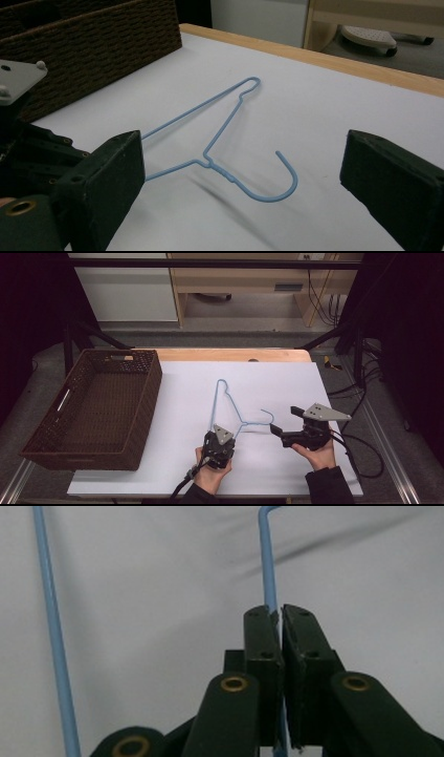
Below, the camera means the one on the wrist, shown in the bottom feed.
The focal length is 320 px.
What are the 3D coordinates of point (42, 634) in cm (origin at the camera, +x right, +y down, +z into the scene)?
(-7.8, 0.1, 14.7)

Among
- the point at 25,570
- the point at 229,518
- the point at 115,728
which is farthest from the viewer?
the point at 229,518

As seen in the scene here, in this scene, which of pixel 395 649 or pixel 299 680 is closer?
pixel 299 680

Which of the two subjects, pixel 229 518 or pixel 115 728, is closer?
pixel 115 728

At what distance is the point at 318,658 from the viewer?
2.95 inches

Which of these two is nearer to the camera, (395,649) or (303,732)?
(303,732)

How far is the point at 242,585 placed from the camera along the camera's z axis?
161 millimetres

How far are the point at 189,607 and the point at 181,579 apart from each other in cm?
1.7

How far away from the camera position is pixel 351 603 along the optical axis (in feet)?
0.516

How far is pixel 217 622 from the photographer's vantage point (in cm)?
15.1

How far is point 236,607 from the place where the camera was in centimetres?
15.5

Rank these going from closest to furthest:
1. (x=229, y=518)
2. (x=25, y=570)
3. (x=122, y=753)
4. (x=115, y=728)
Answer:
(x=122, y=753), (x=115, y=728), (x=25, y=570), (x=229, y=518)

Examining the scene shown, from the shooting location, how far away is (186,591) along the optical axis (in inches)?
6.24

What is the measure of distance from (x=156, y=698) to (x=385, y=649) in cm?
10.5

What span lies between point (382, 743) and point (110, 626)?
0.124m

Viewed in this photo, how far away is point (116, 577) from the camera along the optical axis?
0.161m

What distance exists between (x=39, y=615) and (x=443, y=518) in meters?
0.231

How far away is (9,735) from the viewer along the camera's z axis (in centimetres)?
12.7

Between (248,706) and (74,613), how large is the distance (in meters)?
0.115

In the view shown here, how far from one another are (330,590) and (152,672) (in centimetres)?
9.5

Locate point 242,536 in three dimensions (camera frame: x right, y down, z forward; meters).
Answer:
(0.012, -0.053, 0.176)

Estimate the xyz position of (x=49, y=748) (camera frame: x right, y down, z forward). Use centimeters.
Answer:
(-6.3, 4.3, 12.5)

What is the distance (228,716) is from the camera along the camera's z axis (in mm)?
63
